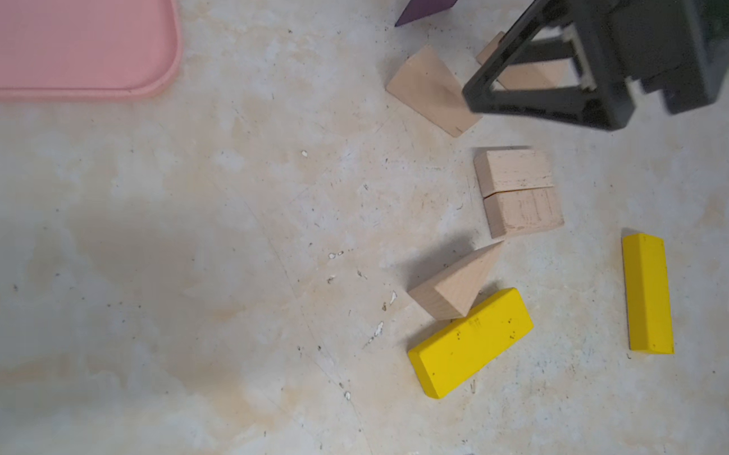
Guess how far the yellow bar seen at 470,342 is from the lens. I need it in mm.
246 millimeters.
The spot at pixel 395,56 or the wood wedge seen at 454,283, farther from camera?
The spot at pixel 395,56.
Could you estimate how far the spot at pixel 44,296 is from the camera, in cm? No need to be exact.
16 centimeters.
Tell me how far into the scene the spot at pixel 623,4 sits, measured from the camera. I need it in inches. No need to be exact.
6 inches.
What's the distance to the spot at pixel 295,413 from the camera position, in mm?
200 millimeters.
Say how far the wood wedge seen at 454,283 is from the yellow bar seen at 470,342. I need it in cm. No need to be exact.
4 centimeters.
